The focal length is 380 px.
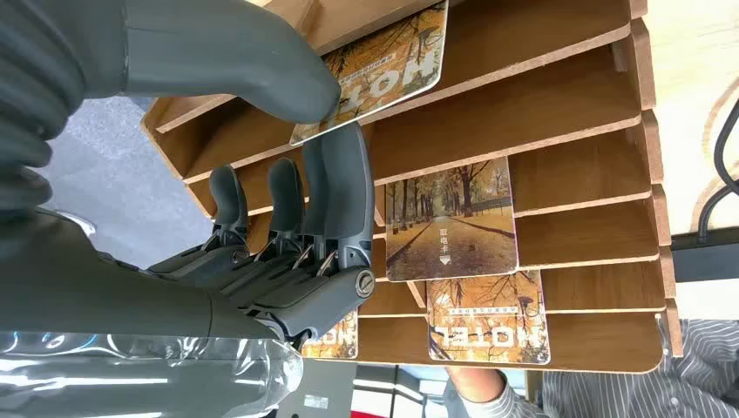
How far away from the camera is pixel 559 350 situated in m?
0.160

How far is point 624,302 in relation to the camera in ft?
0.452

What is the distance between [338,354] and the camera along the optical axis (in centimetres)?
18.9

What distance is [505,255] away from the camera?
0.408 ft

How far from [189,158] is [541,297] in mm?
164

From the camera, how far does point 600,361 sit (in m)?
0.151

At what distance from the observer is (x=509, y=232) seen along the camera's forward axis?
125 mm

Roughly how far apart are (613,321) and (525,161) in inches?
3.22

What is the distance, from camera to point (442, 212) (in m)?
0.139

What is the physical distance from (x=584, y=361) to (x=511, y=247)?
0.072 metres

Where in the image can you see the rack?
(539,112)

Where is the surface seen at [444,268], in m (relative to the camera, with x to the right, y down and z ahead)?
(0.028, 0.020, 0.135)

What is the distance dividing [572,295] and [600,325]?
0.99 inches

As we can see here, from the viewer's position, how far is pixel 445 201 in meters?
0.139

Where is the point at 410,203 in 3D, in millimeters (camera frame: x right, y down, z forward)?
(16, -4, 147)
